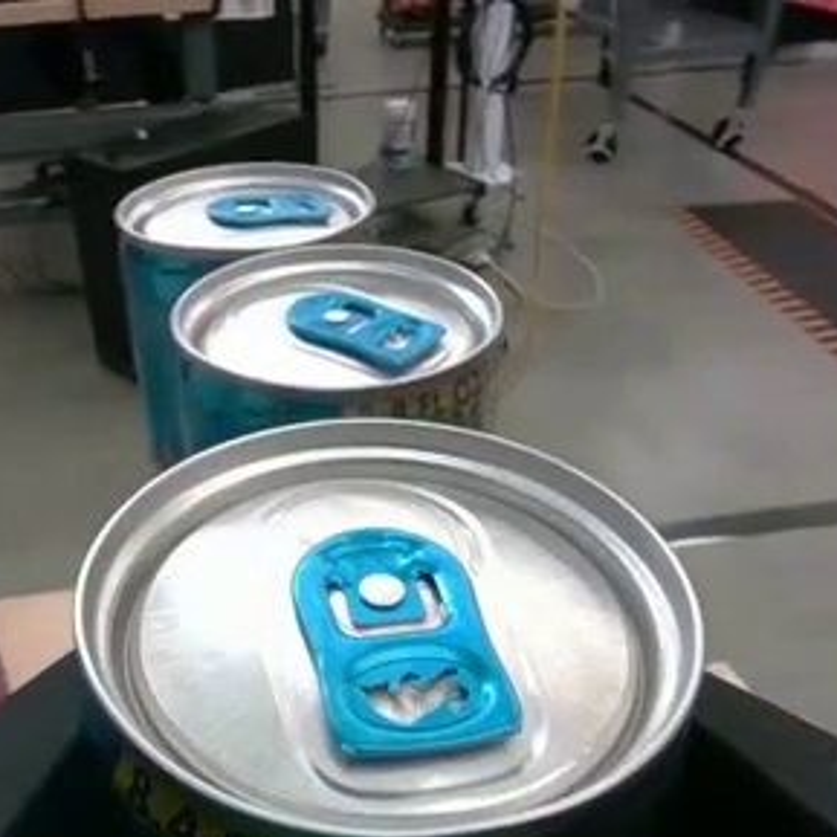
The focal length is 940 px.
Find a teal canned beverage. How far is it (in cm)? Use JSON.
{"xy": [389, 618], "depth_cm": 8.0}
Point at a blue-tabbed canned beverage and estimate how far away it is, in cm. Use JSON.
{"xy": [209, 215], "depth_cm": 18.6}
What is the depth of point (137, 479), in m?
2.025
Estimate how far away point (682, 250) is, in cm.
294.9
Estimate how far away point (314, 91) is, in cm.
290.1
